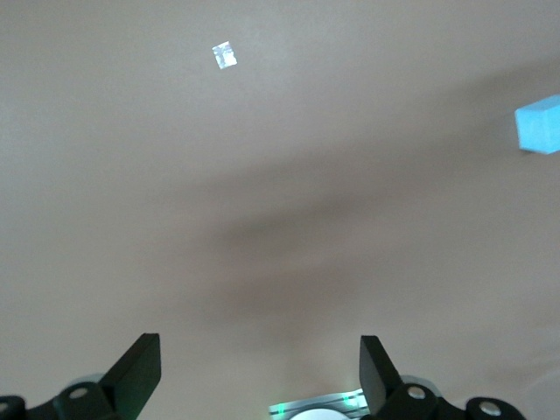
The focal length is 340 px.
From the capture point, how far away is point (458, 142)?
0.516 metres

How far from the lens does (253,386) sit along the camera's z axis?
0.653 meters

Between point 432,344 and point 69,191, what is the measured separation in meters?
0.680

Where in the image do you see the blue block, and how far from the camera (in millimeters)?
[540, 124], 485 millimeters

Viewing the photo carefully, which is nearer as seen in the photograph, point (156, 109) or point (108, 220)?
point (156, 109)

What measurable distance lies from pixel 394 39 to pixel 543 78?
0.230 meters

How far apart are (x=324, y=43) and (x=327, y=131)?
4.74 inches

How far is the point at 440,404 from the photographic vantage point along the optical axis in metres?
0.101

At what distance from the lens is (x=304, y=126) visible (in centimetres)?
50.4

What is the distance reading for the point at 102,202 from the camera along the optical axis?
531mm

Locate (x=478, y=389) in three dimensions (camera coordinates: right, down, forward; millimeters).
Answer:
(388, 349, 666)

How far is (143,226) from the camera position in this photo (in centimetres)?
54.6

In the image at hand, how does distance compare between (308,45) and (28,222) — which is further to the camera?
(28,222)

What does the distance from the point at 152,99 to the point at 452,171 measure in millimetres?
467

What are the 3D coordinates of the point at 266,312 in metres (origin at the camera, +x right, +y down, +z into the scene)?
(-0.029, 0.176, 0.603)

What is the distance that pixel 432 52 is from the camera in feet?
1.548

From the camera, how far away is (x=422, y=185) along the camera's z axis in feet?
1.762

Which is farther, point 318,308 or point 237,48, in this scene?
point 318,308
